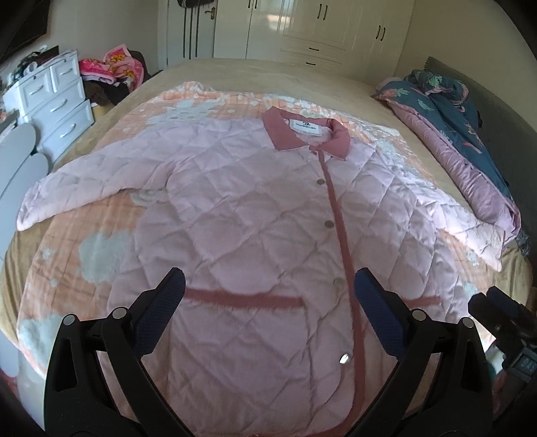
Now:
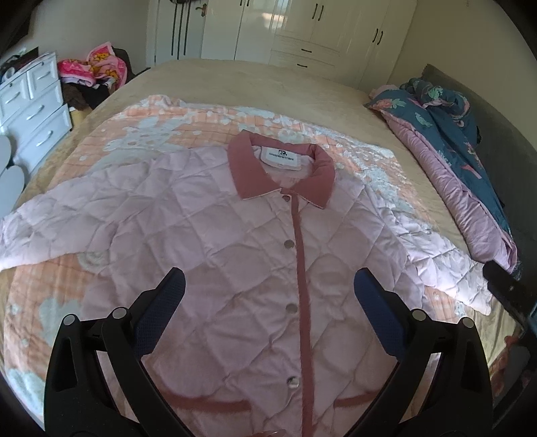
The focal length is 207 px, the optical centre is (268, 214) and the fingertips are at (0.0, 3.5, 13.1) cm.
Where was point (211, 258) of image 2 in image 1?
[260, 187]
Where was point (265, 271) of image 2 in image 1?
[304, 197]
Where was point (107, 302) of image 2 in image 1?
[166, 219]
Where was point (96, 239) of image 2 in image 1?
[155, 176]
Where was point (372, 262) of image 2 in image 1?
[388, 200]
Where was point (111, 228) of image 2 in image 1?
[170, 167]
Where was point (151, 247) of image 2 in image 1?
[209, 179]
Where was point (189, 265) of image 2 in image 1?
[243, 191]
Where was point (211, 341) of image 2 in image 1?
[267, 242]
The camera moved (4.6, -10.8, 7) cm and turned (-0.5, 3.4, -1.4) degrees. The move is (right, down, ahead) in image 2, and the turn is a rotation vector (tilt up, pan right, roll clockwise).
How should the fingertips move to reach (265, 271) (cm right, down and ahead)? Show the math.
In image 1: (304, 197)
Lens distortion: small
Without the rotation = (304, 197) rotated by (0.5, -3.4, 1.4) degrees = (292, 196)
Shift in y = 196 - 271 = -75 px
Pixels from centre = 196 - 214 = -18 px
Depth = (focal length * move down - pixels from centre * move ahead) / shift = (207 * (-10.8) - (-18) * 7) / (-75) = (-2235.6 - (-126)) / (-75) = -2109.6 / (-75) = 28.1 cm
Right of the camera: about -0.3 cm
Down from the camera: about 8.0 cm
From the fingertips = (right, down, depth) - fingertips = (-0.3, 8.0, 28.1) - (0.0, 3.5, 13.1) = (-0.3, 4.5, 15.0) cm
Between the fingers? no
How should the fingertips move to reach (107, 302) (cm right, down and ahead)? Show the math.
In image 1: (166, 219)
Lens distortion: too large to triangulate
Depth: about 18.3 cm
Right of the camera: about -20.1 cm
Down from the camera: about 11.0 cm
From the fingertips = (right, down, depth) - fingertips = (-20.1, 11.0, 18.3) - (0.0, 3.5, 13.1) = (-20.1, 7.5, 5.2) cm
Between the fingers? no
